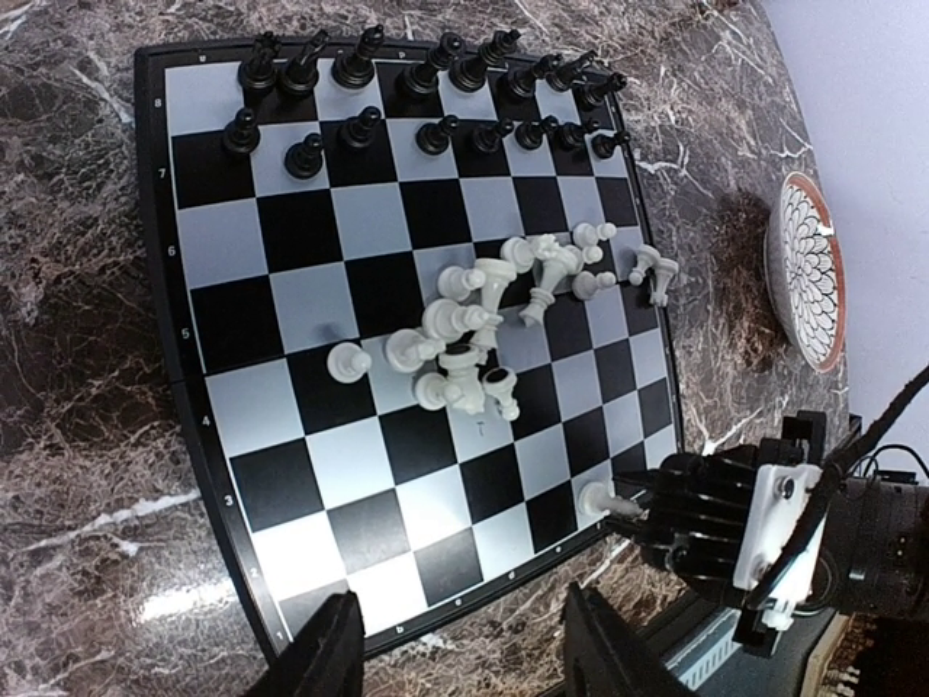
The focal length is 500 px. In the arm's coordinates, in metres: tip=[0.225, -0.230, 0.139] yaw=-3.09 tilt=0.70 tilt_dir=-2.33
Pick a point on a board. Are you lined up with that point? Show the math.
Board: pixel (340, 487)
Spot straight below the gripper: (316, 500)
Gap right in the image ≈ 0.010 m
Gap up in the image ≈ 0.004 m
Image right, in the arm's axes = (cos(yaw), sin(yaw)) = (cos(-3.09), sin(-3.09)) = (-0.999, -0.052)
Image up, in the arm's axes = (-sin(yaw), cos(yaw)) = (0.052, -0.999)
Move = gap right · image right + gap up · image up = 0.010 · (-0.999, -0.052) + 0.004 · (0.052, -0.999) = (-0.010, -0.005) m
Target = tip + move = (0.225, -0.230) + (-0.010, -0.005) = (0.215, -0.235) m
Length of the move = √((-0.010)² + (-0.005)²) = 0.011 m
Lined up (within 0.02 m)? 0.011 < 0.02, so yes
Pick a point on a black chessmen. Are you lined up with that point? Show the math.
Black chessmen: pixel (469, 73)
Spot straight below the gripper: (316, 500)
Gap right in the image ≈ 0.068 m
Gap up in the image ≈ 0.195 m
Image right, in the arm's axes = (cos(yaw), sin(yaw)) = (cos(-3.09), sin(-3.09)) = (-0.999, -0.052)
Image up, in the arm's axes = (-sin(yaw), cos(yaw)) = (0.052, -0.999)
Move = gap right · image right + gap up · image up = 0.068 · (-0.999, -0.052) + 0.195 · (0.052, -0.999) = (-0.058, -0.198) m
Target = tip + move = (0.225, -0.230) + (-0.058, -0.198) = (0.167, -0.428) m
Length of the move = √((-0.058)² + (-0.198)²) = 0.206 m
Lined up (within 0.02 m)? 0.206 ≥ 0.02, so no
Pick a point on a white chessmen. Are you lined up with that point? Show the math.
White chessmen: pixel (585, 283)
Spot straight below the gripper: (316, 500)
Gap right in the image ≈ 0.139 m
Gap up in the image ≈ 0.094 m
Image right, in the arm's axes = (cos(yaw), sin(yaw)) = (cos(-3.09), sin(-3.09)) = (-0.999, -0.052)
Image up, in the arm's axes = (-sin(yaw), cos(yaw)) = (0.052, -0.999)
Move = gap right · image right + gap up · image up = 0.139 · (-0.999, -0.052) + 0.094 · (0.052, -0.999) = (-0.134, -0.101) m
Target = tip + move = (0.225, -0.230) + (-0.134, -0.101) = (0.091, -0.331) m
Length of the move = √((-0.134)² + (-0.101)²) = 0.168 m
Lined up (within 0.02 m)? 0.168 ≥ 0.02, so no
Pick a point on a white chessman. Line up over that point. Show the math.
White chessman: pixel (665, 267)
Spot straight below the gripper: (316, 500)
Gap right in the image ≈ 0.204 m
Gap up in the image ≈ 0.109 m
Image right, in the arm's axes = (cos(yaw), sin(yaw)) = (cos(-3.09), sin(-3.09)) = (-0.999, -0.052)
Image up, in the arm's axes = (-sin(yaw), cos(yaw)) = (0.052, -0.999)
Move = gap right · image right + gap up · image up = 0.204 · (-0.999, -0.052) + 0.109 · (0.052, -0.999) = (-0.198, -0.119) m
Target = tip + move = (0.225, -0.230) + (-0.198, -0.119) = (0.027, -0.349) m
Length of the move = √((-0.198)² + (-0.119)²) = 0.231 m
Lined up before moving (within 0.02 m)? 0.231 ≥ 0.02, so no
